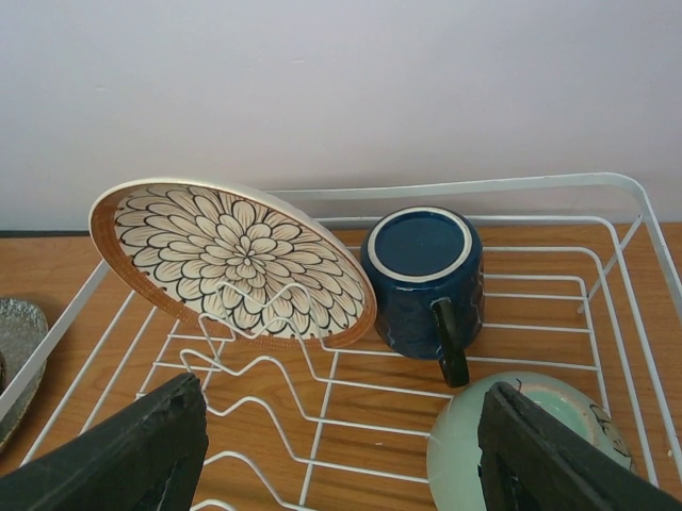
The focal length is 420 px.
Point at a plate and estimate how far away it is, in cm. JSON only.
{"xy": [176, 236], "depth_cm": 31.3}
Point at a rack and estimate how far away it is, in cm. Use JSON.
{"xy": [600, 313], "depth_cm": 33.7}
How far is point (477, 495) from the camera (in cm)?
22.1
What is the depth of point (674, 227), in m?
0.377
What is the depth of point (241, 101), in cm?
38.5
